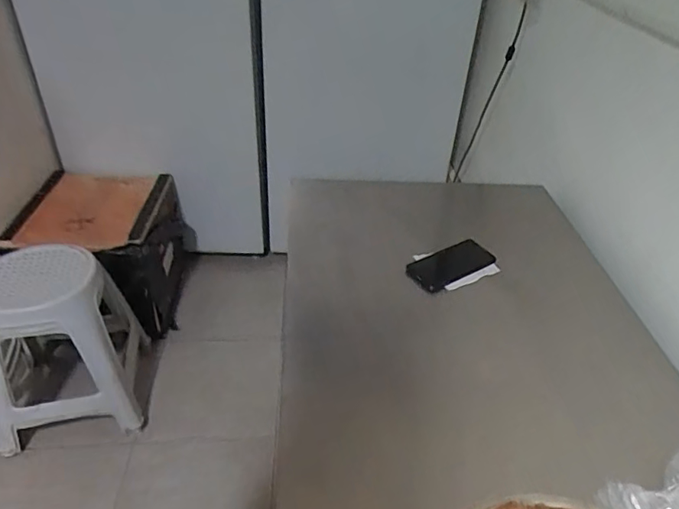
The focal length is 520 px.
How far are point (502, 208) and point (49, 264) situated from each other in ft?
3.899

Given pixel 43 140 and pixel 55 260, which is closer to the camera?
pixel 55 260

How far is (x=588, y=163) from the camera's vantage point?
1.131 metres

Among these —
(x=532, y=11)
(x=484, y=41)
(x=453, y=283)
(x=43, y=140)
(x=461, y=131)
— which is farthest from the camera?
(x=43, y=140)

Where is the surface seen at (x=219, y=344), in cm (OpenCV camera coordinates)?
(-41.0, 31.0, 182.1)

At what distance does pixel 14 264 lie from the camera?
1446 mm

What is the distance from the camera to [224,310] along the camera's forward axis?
1889 millimetres

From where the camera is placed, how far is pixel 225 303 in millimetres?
1920

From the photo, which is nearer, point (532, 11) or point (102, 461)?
point (532, 11)

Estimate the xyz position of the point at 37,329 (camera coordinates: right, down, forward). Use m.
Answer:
(-0.731, 0.184, 1.327)

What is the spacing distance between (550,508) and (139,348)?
156.0cm

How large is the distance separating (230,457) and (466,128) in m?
1.219

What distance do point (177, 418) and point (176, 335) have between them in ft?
0.886

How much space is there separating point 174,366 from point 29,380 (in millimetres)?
441

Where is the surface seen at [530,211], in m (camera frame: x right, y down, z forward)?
(0.395, -0.090, 1.034)

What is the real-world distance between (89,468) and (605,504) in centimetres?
144.3

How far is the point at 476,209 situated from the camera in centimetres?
111.1

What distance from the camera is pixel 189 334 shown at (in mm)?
1830

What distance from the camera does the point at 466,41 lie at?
4.499 ft

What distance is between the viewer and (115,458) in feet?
4.997

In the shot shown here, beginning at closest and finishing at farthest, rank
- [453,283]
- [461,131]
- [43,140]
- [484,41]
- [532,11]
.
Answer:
1. [453,283]
2. [532,11]
3. [484,41]
4. [461,131]
5. [43,140]

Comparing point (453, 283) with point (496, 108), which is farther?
point (496, 108)

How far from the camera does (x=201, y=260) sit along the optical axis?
220.2 cm
